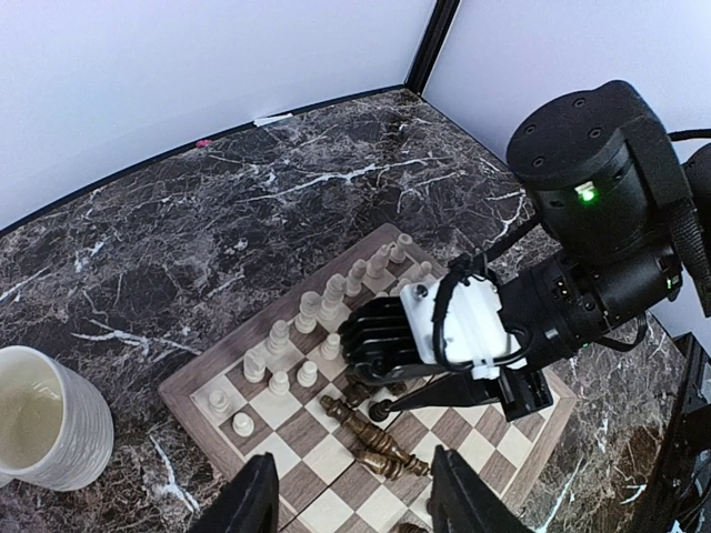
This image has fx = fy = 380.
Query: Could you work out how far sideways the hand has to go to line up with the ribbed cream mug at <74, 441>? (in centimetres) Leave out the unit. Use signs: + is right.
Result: -17.9
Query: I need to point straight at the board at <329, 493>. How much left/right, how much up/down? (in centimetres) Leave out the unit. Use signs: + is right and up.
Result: [-1.5, -16.5]
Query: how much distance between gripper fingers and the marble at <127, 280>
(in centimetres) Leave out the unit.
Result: 32.5
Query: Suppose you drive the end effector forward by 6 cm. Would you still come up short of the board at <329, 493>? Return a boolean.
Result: True
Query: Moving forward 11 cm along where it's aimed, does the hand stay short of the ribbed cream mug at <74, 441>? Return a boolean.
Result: False
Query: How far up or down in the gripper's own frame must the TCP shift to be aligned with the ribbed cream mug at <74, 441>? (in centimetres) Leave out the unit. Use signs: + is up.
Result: -9.2
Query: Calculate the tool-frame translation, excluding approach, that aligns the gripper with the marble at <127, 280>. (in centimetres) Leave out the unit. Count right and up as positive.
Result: [-21.8, -5.8]
